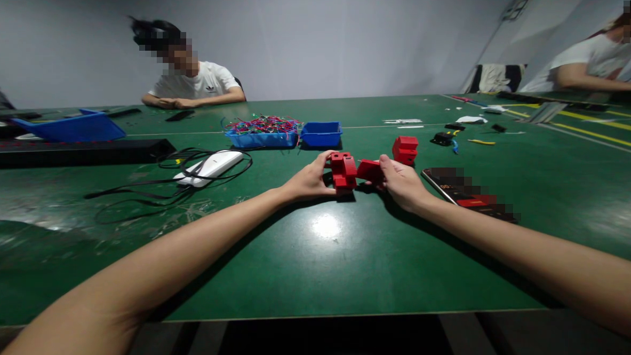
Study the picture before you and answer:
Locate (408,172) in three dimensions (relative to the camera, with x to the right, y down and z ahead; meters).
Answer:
(0.152, -0.011, 0.265)

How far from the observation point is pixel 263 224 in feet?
0.887

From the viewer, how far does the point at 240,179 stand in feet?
1.256

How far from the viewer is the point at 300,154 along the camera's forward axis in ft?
1.513

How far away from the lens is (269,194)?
0.925 feet

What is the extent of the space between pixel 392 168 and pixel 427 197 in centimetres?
7.5

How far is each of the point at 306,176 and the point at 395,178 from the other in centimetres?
15.0

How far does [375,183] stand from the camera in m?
0.313

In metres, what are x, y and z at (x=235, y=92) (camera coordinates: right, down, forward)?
(-0.547, -0.772, 1.064)

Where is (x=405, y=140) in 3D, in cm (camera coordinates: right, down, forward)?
(21.0, -11.3, 36.6)

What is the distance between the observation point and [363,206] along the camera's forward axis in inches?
11.95

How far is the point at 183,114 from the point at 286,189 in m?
1.021

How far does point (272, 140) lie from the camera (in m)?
0.481

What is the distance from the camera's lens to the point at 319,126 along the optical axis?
51.4 cm

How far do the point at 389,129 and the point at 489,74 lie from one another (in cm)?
198.8

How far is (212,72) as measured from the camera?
1.043 meters
